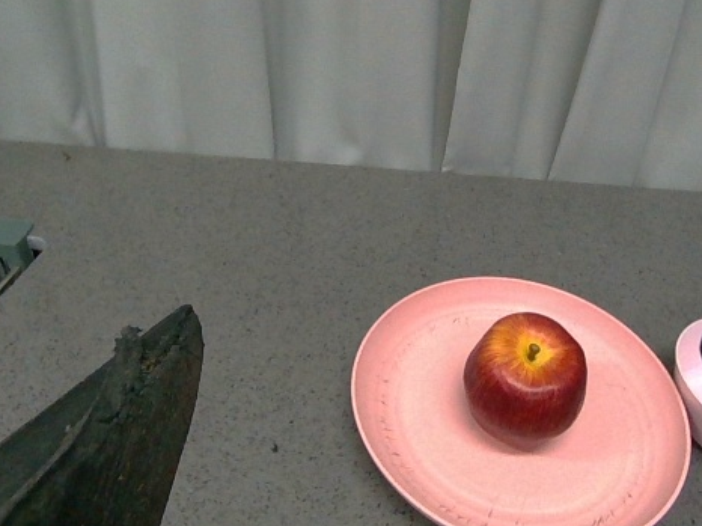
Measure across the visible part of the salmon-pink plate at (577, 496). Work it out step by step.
Actual span ≈ 22.3 cm
Edges: (365, 339), (676, 495)
Span in the image = √((676 - 365)² + (495 - 339)²) = 348 px
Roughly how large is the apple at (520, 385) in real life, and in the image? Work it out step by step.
Actual span ≈ 8.3 cm
Edges: (481, 425), (572, 334)
Span in the image = √((572 - 481)² + (425 - 334)²) = 129 px
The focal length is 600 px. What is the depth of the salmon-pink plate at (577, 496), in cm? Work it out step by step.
Distance = focal length × actual span / span in the image = 600 × 22.3 / 348 = 38.4 cm
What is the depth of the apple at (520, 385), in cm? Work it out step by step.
Distance = focal length × actual span / span in the image = 600 × 8.3 / 129 = 38.6 cm
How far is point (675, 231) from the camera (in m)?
0.647
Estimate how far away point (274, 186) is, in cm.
68.4
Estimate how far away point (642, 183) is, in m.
0.726
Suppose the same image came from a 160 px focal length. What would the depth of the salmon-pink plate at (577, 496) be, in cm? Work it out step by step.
Distance = focal length × actual span / span in the image = 160 × 22.3 / 348 = 10.3 cm
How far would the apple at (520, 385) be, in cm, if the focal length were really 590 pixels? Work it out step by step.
Distance = focal length × actual span / span in the image = 590 × 8.3 / 129 = 38.0 cm
